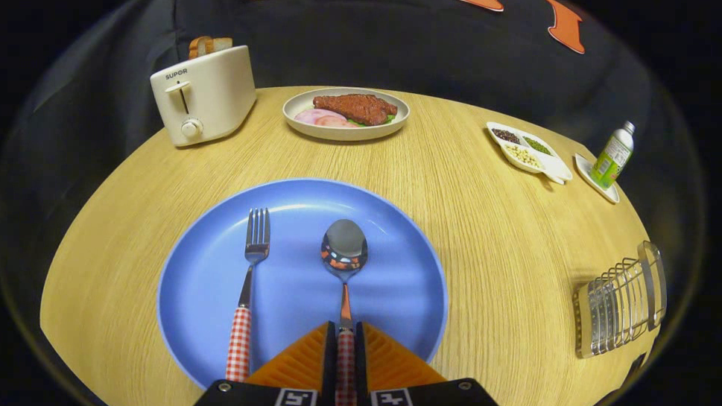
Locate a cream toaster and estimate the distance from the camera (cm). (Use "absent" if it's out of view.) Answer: <203, 94>, 25.6 cm
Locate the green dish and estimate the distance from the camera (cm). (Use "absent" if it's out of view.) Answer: absent
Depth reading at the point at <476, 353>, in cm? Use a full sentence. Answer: From the lens, the point at <476, 353> is about 13.3 cm away.
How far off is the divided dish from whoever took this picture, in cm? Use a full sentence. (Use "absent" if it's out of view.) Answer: From the viewpoint of this photo, the divided dish is 34.5 cm away.
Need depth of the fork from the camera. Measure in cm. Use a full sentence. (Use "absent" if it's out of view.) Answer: The depth of the fork is 15.9 cm.
